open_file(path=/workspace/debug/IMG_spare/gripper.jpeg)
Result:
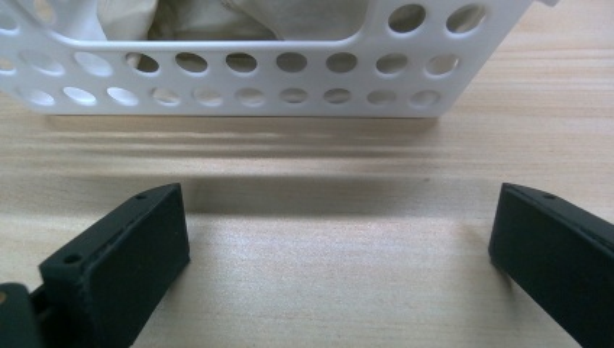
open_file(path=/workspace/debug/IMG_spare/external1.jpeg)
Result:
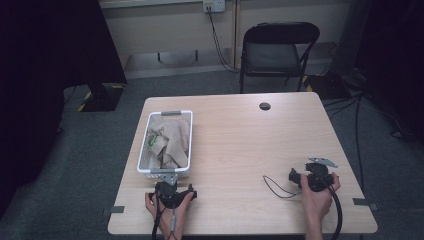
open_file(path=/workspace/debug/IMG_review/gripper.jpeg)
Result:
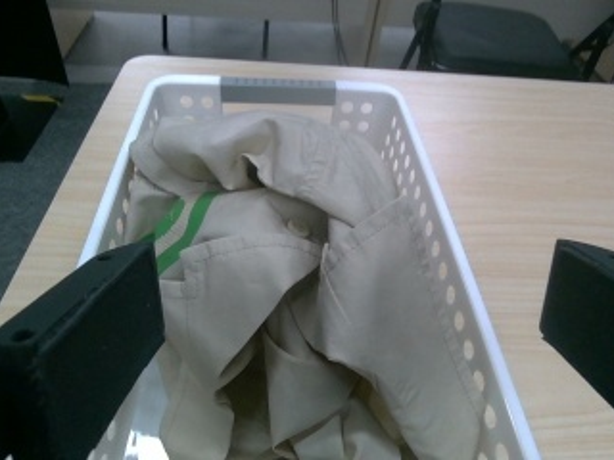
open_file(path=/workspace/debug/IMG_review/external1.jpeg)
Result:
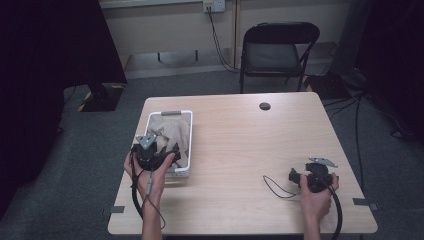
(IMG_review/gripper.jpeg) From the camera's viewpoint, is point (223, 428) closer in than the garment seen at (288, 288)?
no
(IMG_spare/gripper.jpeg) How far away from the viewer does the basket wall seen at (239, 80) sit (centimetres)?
9.5
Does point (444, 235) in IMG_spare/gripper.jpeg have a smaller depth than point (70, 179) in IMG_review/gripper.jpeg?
yes
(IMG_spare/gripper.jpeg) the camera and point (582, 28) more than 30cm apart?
no
